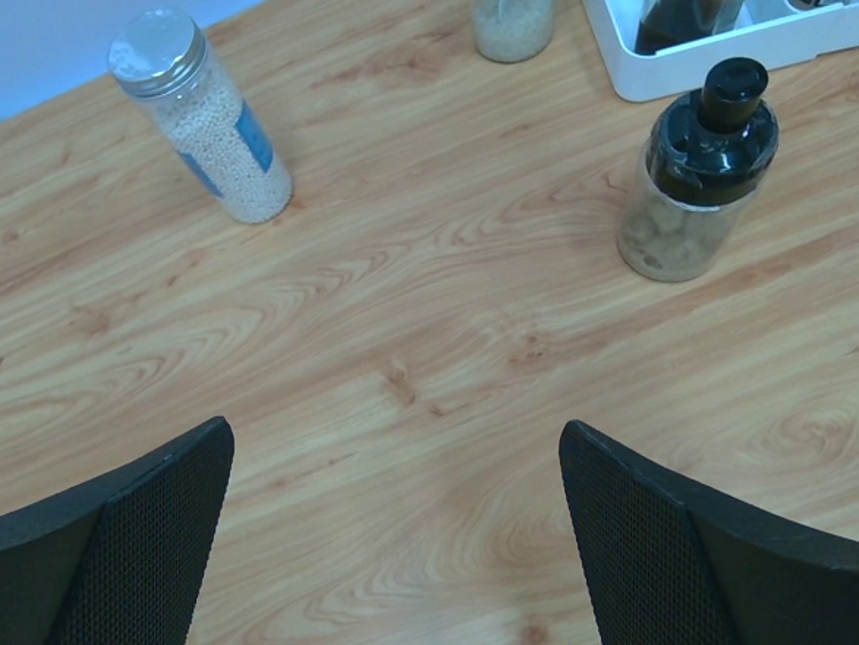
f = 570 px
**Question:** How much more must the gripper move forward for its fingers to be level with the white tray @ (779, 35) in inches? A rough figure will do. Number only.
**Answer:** 13

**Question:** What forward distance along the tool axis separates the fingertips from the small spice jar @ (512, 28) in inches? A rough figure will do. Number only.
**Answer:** 15

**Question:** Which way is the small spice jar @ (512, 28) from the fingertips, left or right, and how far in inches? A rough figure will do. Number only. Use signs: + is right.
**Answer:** 3

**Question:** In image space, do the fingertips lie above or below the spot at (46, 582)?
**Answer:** above

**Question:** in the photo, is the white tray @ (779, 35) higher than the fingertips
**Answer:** yes

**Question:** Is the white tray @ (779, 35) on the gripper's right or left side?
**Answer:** right

